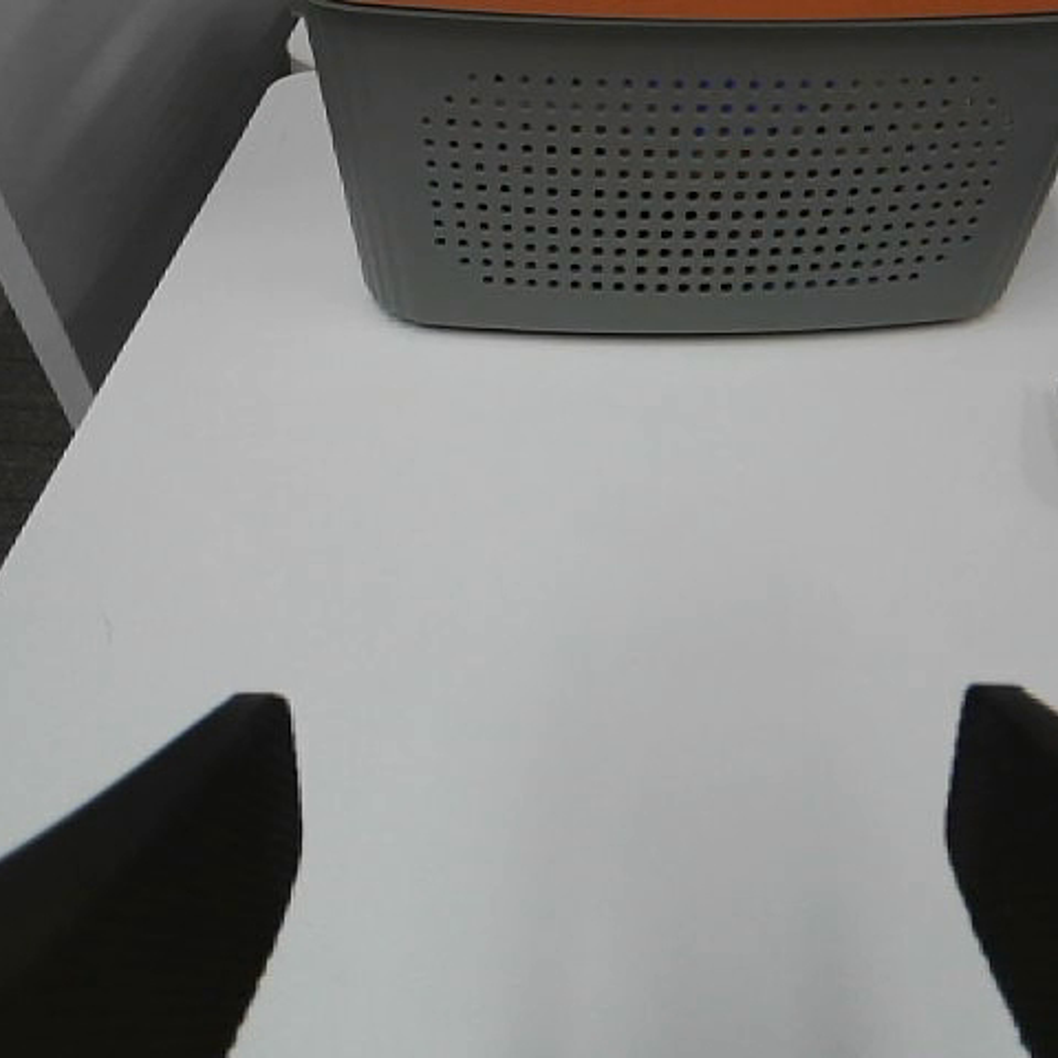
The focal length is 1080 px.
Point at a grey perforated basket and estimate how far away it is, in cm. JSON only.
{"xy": [554, 175], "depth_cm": 46.8}
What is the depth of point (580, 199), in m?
0.476
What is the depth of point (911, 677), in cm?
42.2
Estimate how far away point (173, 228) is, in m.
0.722
